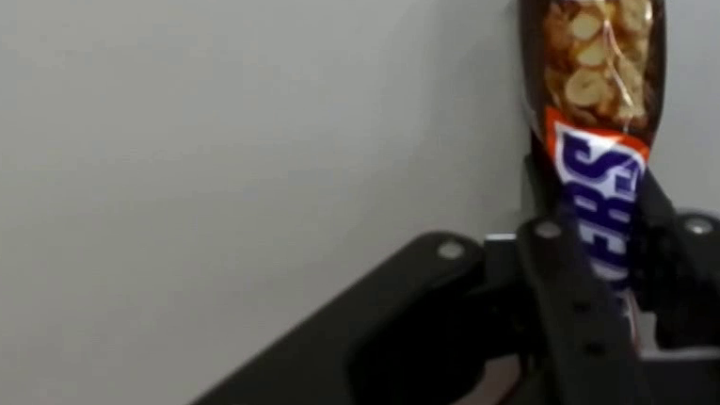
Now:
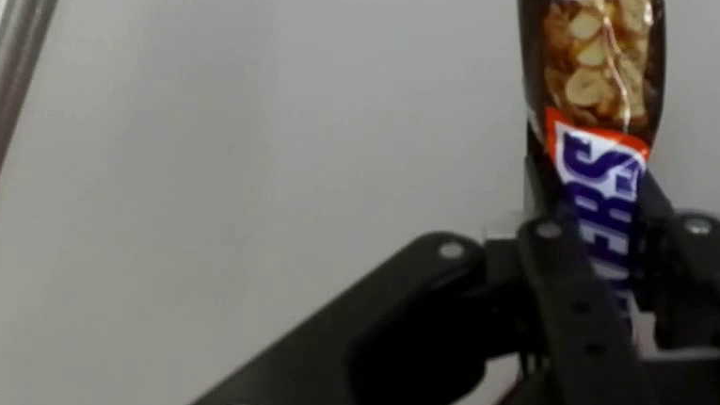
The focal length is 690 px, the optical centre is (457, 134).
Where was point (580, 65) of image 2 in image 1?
moved
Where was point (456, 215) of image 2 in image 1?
hidden
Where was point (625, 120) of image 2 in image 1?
moved
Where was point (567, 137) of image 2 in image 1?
moved
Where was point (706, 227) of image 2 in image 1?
on the gripper
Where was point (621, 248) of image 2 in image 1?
on the gripper
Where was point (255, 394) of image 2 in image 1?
on the gripper
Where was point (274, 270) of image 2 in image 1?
[153, 334]
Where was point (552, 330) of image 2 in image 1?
on the gripper
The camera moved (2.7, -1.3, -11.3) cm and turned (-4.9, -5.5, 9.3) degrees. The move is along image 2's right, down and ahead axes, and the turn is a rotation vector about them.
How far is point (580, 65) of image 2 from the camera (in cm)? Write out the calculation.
Same point in image 1: it moved, so can't triangulate
Depth: about 14.3 cm
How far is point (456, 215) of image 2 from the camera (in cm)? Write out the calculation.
Same point in image 1: hidden, so can't triangulate
Depth: about 29.7 cm
